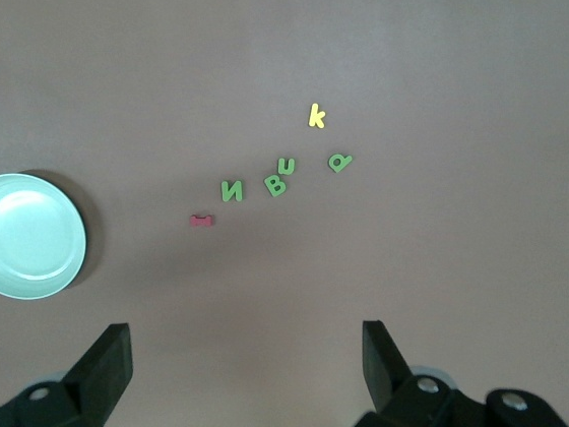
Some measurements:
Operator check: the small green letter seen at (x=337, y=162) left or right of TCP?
right
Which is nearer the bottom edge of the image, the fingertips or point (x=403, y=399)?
point (x=403, y=399)
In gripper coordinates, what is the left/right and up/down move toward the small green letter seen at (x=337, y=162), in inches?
4.4 inches to the right; 1.7 inches up
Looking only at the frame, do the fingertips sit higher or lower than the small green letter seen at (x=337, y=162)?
lower
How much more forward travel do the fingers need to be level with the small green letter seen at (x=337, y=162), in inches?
approximately 17.0 inches
